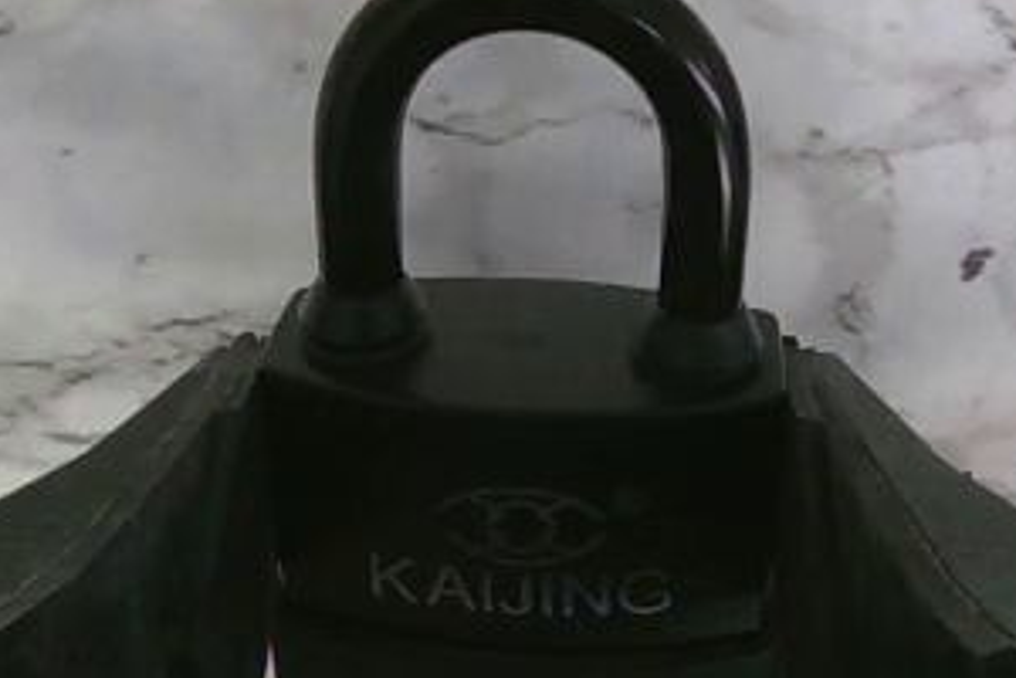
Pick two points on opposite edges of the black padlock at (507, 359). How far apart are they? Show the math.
Real size ~ 5.2 cm
Opposite edges: (265, 359), (784, 359)
Apparent size = 784 - 265 = 519 px
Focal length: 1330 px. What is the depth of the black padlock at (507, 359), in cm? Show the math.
Distance from the camera = focal length * real size / apparent size = 1330 * 5.2 / 519 = 13.3 cm
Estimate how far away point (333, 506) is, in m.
0.128
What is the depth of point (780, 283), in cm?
29.0
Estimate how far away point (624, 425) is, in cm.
12.3
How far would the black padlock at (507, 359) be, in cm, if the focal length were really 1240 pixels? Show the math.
Distance from the camera = focal length * real size / apparent size = 1240 * 5.2 / 519 = 12.4 cm
